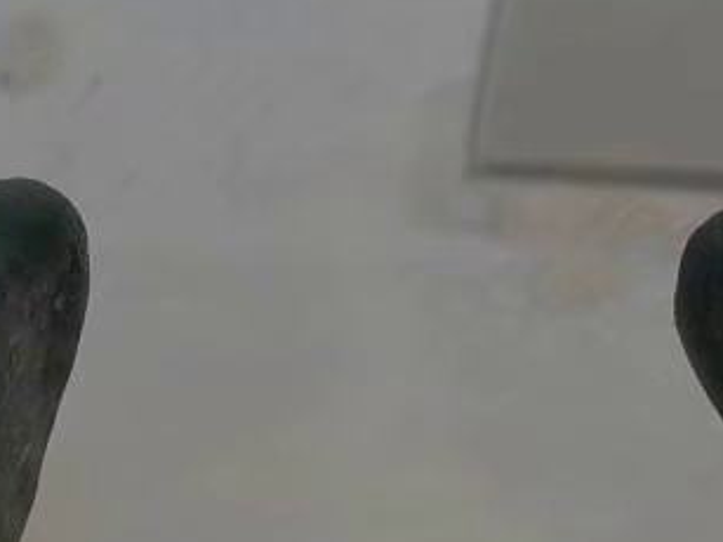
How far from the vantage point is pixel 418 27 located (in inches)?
11.47

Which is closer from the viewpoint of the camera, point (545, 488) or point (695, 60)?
point (695, 60)

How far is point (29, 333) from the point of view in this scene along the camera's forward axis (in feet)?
0.274

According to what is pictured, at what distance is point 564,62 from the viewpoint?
300 mm

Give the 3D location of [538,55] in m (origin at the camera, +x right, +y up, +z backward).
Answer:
(0.056, 0.068, -0.298)

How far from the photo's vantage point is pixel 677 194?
325 mm

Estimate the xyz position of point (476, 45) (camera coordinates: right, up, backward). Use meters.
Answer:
(0.036, 0.071, -0.295)

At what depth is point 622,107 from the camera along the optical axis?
1.012 feet

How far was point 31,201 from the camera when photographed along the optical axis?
95mm

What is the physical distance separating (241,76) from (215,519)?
17.6cm

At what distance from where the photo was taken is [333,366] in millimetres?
347

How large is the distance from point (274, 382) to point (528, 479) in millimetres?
107

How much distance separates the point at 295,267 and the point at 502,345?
0.265 feet

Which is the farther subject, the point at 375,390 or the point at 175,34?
the point at 375,390

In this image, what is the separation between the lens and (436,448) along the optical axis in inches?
14.48

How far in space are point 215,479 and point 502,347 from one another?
0.118 metres

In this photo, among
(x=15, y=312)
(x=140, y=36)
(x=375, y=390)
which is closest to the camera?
(x=15, y=312)

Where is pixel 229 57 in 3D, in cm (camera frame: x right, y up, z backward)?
(-4.1, 6.6, -29.1)

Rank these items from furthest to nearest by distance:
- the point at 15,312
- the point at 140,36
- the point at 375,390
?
the point at 375,390
the point at 140,36
the point at 15,312

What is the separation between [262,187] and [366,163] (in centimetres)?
3.5

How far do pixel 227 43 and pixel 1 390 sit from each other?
0.744ft

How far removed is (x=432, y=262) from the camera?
1.084 ft

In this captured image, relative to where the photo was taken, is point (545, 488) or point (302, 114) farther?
point (545, 488)
